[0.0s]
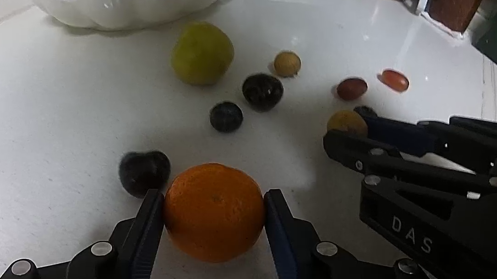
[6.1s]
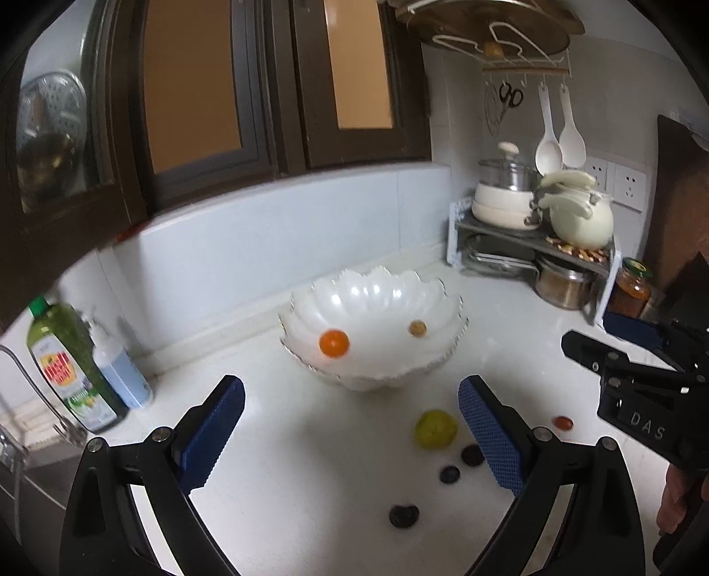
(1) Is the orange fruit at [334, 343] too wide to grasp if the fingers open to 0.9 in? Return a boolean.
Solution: true
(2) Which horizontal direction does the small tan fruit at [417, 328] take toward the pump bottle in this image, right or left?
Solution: left
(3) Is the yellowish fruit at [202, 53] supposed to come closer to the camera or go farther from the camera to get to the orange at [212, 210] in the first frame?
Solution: closer
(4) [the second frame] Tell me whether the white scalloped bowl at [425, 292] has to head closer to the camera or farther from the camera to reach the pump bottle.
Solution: closer
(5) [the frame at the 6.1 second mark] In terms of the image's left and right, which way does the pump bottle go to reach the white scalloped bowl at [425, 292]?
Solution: right
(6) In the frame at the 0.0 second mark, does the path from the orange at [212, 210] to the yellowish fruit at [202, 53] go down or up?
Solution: up
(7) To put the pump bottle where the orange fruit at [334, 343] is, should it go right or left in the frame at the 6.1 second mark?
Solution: right
